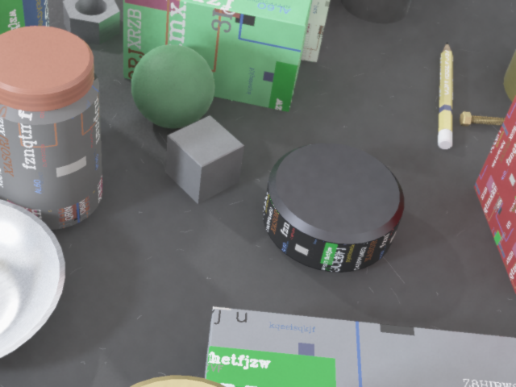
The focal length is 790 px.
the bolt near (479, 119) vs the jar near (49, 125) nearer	the jar
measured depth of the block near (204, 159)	19.3 in
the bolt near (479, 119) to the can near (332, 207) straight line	7.1 in
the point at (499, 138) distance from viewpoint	20.2 in
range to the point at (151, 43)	22.0 in
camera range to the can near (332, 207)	18.6 in
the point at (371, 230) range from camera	18.3 in
